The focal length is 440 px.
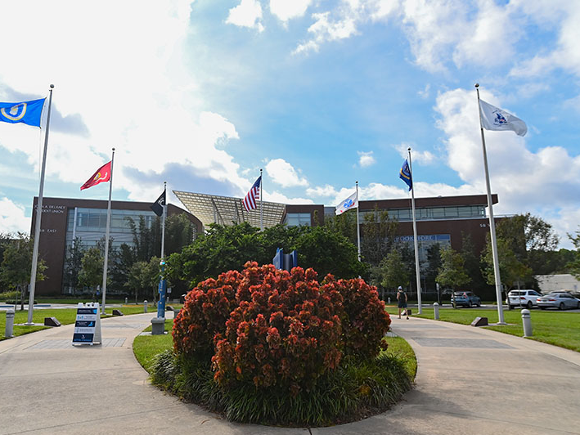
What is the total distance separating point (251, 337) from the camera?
578 centimetres

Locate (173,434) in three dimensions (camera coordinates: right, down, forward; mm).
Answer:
(-1330, 2479, 4996)

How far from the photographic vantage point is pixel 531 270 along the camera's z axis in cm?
4460

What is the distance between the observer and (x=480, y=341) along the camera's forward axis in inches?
546

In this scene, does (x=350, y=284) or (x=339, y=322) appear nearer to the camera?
(x=339, y=322)

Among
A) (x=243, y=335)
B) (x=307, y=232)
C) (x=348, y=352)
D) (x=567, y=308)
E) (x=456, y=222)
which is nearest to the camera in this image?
(x=243, y=335)

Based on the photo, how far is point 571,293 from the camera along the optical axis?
43688 millimetres

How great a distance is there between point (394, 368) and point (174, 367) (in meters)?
3.71

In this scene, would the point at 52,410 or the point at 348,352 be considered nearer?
the point at 52,410

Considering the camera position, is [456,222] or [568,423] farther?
[456,222]

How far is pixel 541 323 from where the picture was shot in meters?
20.4

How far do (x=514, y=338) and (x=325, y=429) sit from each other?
1159 cm

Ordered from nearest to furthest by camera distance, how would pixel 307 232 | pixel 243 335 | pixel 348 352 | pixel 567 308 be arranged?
pixel 243 335, pixel 348 352, pixel 307 232, pixel 567 308

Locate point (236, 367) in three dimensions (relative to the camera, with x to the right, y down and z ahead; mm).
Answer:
(-687, 1921, 5641)

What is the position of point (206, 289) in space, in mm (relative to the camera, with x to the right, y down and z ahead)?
(-1396, 1208, 7284)

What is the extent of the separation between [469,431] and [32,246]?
3440cm

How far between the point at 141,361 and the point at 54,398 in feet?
10.5

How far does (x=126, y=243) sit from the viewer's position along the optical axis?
5548 cm

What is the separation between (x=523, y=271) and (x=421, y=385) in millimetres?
40031

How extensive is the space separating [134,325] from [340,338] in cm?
1479

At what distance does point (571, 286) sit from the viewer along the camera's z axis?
166ft

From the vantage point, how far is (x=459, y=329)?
700 inches

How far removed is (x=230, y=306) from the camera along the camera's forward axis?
689cm
